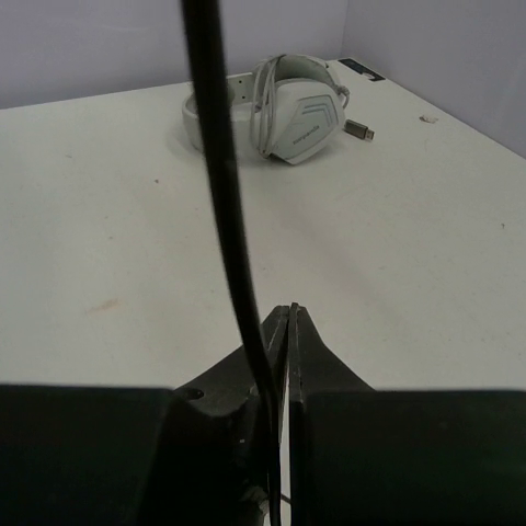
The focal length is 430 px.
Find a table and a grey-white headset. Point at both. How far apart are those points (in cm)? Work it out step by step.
Table: at (449, 252), depth ≈ 46.0 cm
Grey-white headset: at (285, 115), depth ≈ 49.3 cm
Gap across the image ≈ 23.8 cm
Depth gap = 49.3 − 46.0 = 3.3 cm
Straight-line distance = √(gap across the image² + depth gap²) = √(23.8² + 3.3²) = 24.0 cm
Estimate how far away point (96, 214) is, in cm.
44.5
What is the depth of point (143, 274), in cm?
39.3
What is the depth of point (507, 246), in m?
0.478
